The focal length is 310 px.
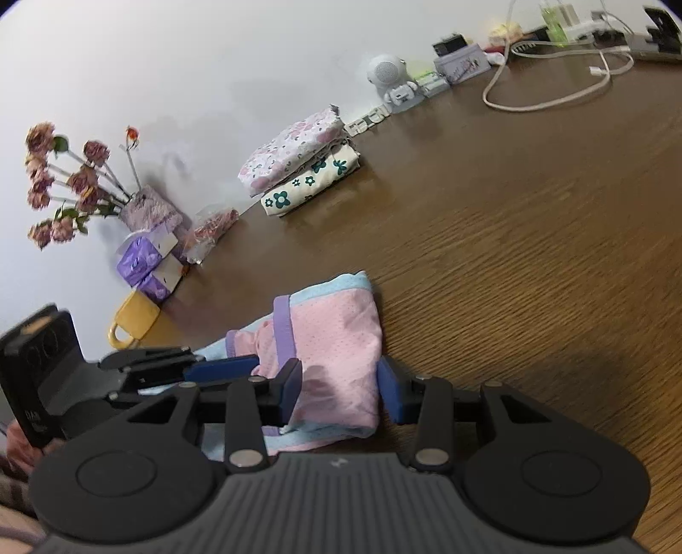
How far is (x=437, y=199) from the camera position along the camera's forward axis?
0.265 meters

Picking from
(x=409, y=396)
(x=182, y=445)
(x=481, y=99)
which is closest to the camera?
(x=182, y=445)

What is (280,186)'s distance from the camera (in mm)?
468

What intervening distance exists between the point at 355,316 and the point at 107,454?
0.478ft

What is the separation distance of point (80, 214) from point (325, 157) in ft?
2.238

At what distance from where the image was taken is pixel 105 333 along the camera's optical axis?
1.136m

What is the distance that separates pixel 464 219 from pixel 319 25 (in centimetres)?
61.9

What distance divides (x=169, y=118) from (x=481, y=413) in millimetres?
870

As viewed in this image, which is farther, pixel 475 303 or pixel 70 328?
pixel 70 328

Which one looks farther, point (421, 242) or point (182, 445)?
point (421, 242)

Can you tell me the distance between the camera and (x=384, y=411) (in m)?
0.139

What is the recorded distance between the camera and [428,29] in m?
0.517

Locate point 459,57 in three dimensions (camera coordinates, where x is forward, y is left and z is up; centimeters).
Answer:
(49.7, -24.7, 47.3)

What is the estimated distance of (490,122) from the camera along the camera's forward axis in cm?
31.3

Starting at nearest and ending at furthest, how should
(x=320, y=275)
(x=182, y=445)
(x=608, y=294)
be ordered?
(x=182, y=445), (x=608, y=294), (x=320, y=275)

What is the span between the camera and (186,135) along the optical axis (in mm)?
675

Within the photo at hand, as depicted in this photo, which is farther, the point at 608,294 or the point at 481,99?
the point at 481,99

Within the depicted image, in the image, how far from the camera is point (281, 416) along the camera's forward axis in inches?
3.47

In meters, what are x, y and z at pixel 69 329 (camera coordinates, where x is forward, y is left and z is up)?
(0.187, 0.219, -0.034)

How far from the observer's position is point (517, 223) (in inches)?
7.27

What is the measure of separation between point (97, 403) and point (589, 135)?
1.432 feet

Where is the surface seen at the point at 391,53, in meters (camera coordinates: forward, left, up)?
(0.561, -0.115, 0.519)

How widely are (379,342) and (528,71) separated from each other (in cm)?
53.2
